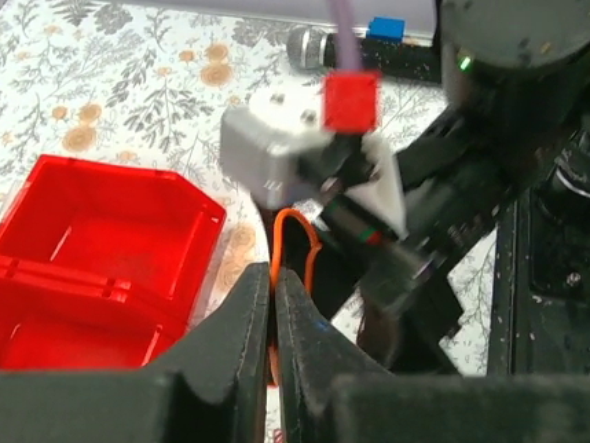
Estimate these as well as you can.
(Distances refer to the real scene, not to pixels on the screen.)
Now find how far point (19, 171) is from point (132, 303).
~278 mm
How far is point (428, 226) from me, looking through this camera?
~234 mm
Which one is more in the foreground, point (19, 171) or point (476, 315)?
point (476, 315)
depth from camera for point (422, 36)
~713 mm
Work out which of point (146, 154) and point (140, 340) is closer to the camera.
point (140, 340)
